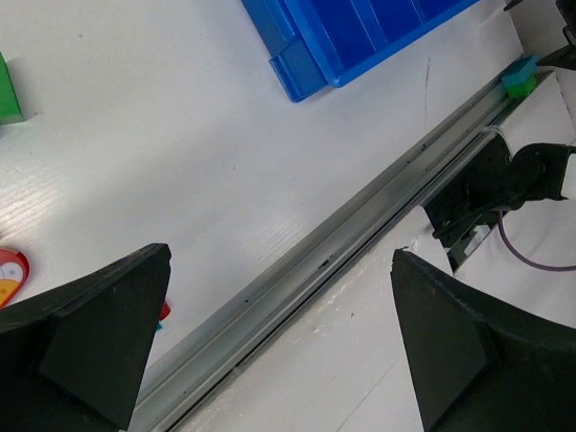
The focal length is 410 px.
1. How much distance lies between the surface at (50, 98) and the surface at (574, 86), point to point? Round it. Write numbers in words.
Seventy-eight centimetres
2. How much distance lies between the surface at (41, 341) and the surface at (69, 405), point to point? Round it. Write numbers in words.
Two centimetres
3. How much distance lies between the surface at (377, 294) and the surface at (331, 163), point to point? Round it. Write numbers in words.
Seventeen centimetres
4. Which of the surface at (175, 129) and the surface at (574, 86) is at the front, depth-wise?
The surface at (175, 129)
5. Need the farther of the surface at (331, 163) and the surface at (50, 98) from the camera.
The surface at (331, 163)
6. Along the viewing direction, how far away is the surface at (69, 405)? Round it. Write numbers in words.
Nine centimetres
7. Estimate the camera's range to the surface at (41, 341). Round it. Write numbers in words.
Eight centimetres
